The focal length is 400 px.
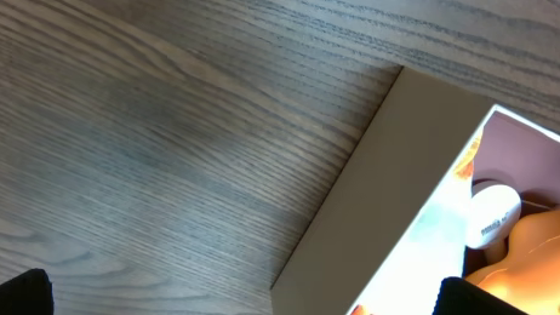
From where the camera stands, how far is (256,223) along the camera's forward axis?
0.282m

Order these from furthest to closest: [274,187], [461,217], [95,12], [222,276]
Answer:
1. [222,276]
2. [274,187]
3. [461,217]
4. [95,12]

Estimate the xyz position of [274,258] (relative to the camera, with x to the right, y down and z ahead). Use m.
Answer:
(-0.005, 0.075, 0.296)

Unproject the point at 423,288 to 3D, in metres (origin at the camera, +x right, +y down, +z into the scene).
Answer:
(0.080, 0.074, 0.228)

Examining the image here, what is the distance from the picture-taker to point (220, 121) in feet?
0.821

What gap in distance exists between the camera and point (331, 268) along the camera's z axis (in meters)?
0.232

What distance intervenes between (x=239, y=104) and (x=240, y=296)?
6.01 inches

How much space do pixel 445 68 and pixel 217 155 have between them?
15.5cm

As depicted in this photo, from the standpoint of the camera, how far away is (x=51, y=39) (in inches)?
8.59

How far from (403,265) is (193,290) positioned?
159 mm

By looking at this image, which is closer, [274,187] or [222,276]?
[274,187]

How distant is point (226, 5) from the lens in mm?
224

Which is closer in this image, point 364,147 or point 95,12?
point 95,12

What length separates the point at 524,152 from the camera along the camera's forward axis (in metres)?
0.285

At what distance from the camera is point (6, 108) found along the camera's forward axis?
0.753ft

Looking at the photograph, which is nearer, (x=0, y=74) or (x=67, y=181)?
(x=0, y=74)

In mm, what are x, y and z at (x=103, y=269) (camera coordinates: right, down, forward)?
(-131, 83, 282)

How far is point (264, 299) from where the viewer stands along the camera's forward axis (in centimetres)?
30.9

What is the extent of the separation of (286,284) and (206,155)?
108 millimetres

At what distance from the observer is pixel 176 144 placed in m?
0.252

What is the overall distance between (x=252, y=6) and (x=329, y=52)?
5.4 centimetres

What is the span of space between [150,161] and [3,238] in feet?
0.406

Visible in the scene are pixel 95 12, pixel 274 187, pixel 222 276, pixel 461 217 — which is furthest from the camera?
pixel 222 276
